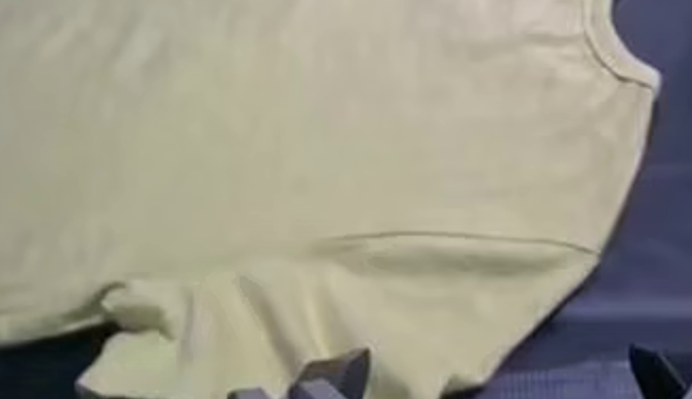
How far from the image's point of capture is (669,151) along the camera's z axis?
0.320m

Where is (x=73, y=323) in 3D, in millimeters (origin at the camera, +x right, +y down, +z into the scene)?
(-123, 57, 346)

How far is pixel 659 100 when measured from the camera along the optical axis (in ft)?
1.134

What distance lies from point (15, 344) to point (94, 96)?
0.196 m

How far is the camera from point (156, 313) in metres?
0.317

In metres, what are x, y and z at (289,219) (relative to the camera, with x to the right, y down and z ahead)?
(-0.026, 0.010, 0.358)

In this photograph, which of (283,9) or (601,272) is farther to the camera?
(283,9)

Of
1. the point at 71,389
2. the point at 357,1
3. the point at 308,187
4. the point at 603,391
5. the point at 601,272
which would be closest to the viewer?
the point at 603,391

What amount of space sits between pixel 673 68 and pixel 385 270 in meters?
0.197

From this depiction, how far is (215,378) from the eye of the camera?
290 millimetres

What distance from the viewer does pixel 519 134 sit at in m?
0.356

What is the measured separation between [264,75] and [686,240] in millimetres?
282

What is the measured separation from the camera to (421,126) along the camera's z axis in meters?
0.383

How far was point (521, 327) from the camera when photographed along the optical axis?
0.273 metres

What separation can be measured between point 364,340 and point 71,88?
0.323 metres

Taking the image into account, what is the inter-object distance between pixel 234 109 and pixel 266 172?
0.070 meters

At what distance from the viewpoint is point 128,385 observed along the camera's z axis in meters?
0.297

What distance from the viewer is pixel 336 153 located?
1.265 feet

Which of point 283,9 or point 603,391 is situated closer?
point 603,391

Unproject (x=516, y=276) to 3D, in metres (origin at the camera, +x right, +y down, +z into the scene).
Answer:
(0.073, 0.033, 0.291)

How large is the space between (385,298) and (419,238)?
0.034m

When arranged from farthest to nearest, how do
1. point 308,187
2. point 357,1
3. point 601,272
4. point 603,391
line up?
1. point 357,1
2. point 308,187
3. point 601,272
4. point 603,391

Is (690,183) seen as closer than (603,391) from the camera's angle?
No
